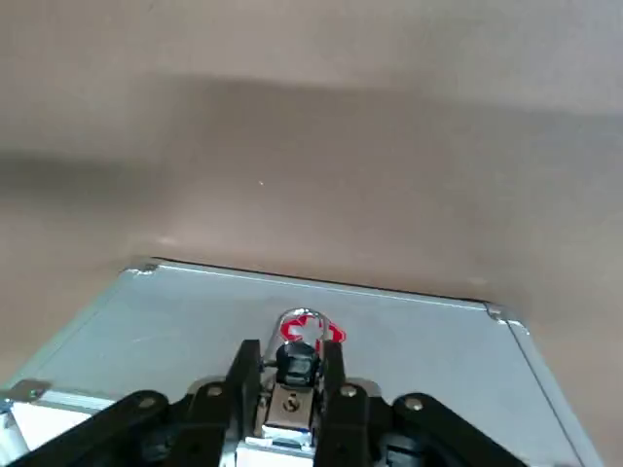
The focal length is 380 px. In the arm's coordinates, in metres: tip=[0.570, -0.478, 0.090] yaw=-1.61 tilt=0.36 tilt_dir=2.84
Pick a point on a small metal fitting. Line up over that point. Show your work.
Small metal fitting: at (292, 408)
Going straight down, the gripper lands at: (293, 361)
Gap right in the image ≈ 0.004 m
Gap up in the image ≈ 0.000 m
Image right, in the arm's axes = (cos(yaw), sin(yaw)) = (cos(-1.61), sin(-1.61)) = (-0.039, -0.999)
Image up, in the arm's axes = (-sin(yaw), cos(yaw)) = (0.999, -0.039)
Move = gap right × image right + gap up × image up = 0.004 × (-0.039, -0.999) + 0.000 × (0.999, -0.039) = (0.000, -0.004) m
Target = tip + move = (0.570, -0.478) + (0.000, -0.004) = (0.570, -0.482) m
Distance to move = √(0.000² + (-0.004)²) = 0.004 m
Lined up before the move (within 0.02 m)? 0.004 < 0.02, so yes
